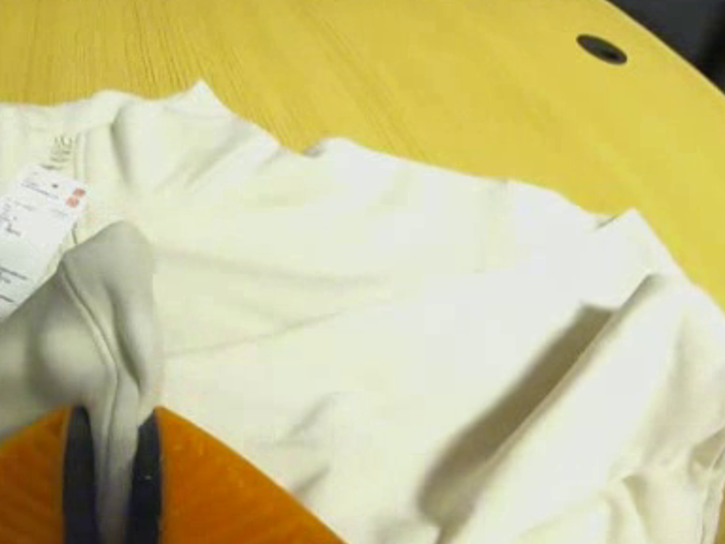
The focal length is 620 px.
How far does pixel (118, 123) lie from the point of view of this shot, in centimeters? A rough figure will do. I'd say 28 centimeters.
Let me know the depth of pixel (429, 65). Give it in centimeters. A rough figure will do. Estimated at 42 centimeters.
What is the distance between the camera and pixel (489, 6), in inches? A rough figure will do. 21 inches.
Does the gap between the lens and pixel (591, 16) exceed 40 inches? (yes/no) no
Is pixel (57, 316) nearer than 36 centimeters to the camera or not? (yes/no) yes
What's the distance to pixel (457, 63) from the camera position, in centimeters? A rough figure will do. 43 centimeters, roughly.
